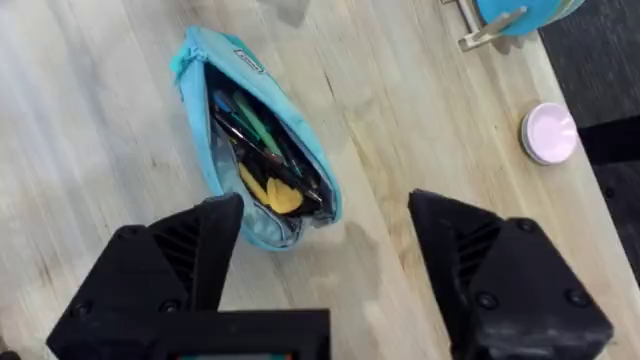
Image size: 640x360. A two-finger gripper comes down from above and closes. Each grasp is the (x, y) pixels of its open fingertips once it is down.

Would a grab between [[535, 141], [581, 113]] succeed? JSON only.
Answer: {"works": false, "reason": "finger_hits_object"}

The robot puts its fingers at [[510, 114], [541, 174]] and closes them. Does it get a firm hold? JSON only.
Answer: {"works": false, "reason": "slips"}

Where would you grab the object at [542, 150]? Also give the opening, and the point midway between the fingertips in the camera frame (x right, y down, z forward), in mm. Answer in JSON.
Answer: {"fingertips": [[534, 102], [551, 167]], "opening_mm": 90, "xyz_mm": [292, -53, 488]}

